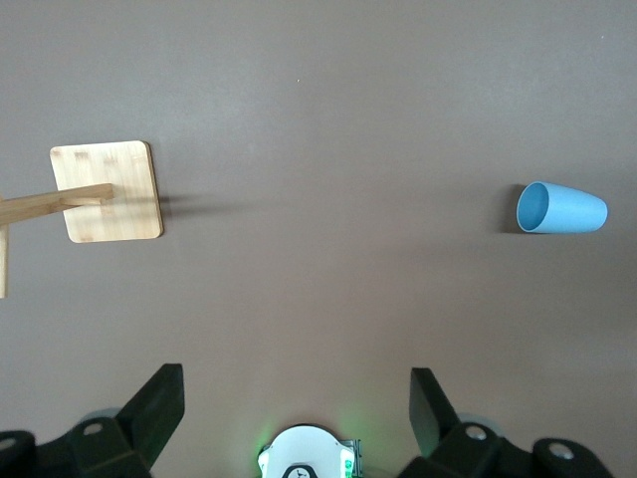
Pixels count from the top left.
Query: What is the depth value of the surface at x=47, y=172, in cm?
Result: It's roughly 63.9 centimeters from the lens.
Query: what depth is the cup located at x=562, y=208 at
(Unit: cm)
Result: I'd estimate 56.3 centimeters.
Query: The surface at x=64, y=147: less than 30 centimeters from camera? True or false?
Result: False.
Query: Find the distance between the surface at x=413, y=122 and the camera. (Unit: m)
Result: 0.605 meters, roughly.
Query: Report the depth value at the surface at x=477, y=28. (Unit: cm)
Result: 57.0 centimeters, roughly.
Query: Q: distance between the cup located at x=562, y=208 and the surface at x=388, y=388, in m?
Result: It comes to 0.427 meters.
